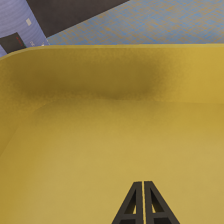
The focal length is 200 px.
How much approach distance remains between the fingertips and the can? 96 millimetres
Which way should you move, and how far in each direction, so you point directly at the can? Left: 111 millimetres, then up: 97 millimetres
